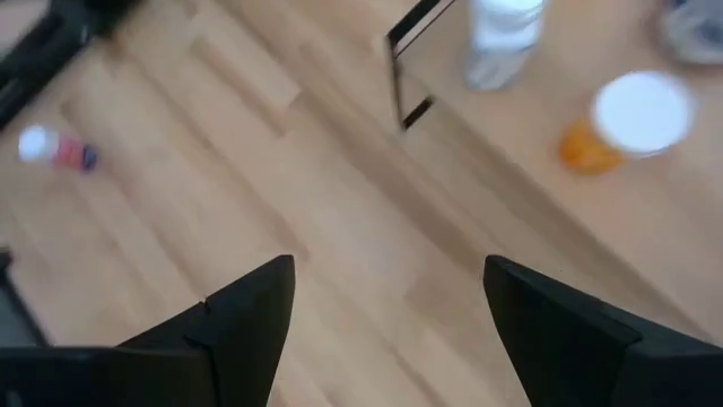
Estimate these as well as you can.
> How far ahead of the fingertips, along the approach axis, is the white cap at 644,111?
Around 10.7 cm forward.
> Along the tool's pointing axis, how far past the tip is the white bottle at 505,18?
13.4 cm.
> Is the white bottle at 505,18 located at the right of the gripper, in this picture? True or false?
True.
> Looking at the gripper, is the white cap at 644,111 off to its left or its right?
Right, judging by the image.
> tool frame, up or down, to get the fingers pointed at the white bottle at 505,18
Go up.
